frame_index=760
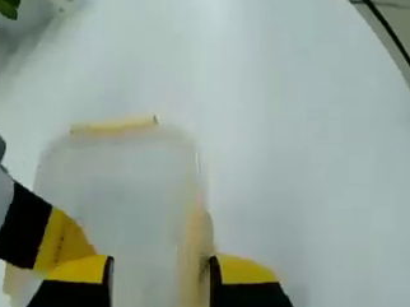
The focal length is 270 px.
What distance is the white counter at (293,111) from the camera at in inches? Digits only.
9.2
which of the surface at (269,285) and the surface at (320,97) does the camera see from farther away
surface at (320,97)
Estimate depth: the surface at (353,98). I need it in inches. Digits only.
9.1
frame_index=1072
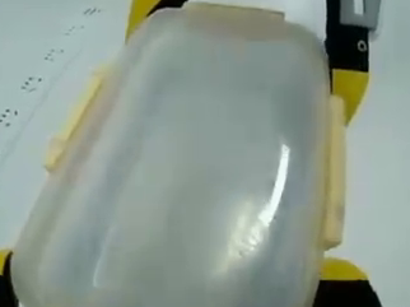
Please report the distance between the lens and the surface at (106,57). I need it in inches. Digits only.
9.0
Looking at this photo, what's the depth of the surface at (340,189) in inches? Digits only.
3.6
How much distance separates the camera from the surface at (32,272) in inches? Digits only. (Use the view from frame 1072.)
3.0
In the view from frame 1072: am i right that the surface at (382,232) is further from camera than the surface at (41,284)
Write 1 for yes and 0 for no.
1
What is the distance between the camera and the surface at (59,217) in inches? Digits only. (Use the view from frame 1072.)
3.4
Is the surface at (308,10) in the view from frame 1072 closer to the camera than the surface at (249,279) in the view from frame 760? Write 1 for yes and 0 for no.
0
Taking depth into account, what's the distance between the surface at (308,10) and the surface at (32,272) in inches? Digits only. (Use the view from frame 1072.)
12.9
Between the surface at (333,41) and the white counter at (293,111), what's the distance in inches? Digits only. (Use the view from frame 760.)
4.8
